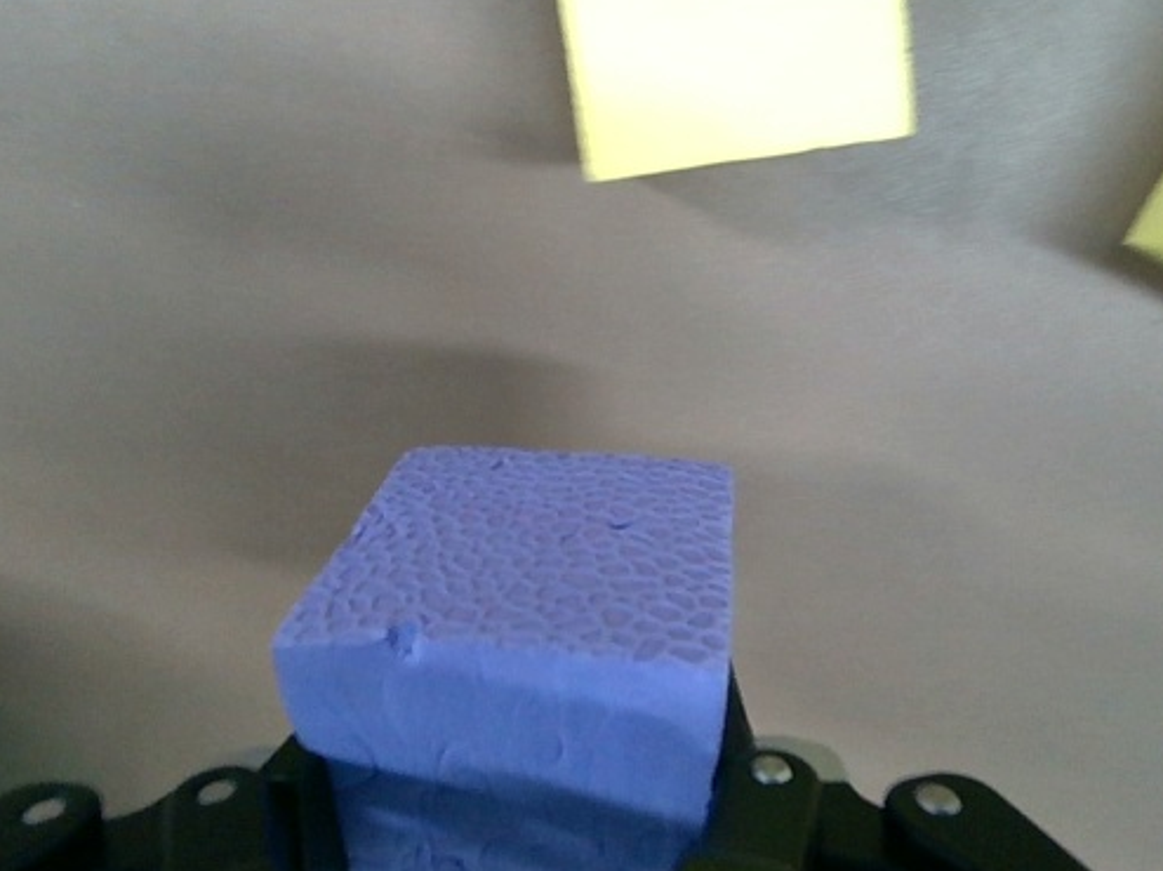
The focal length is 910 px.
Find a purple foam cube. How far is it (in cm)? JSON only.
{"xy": [514, 632], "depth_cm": 10.9}
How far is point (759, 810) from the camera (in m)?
0.105
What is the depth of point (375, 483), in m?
0.255
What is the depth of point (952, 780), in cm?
10.8
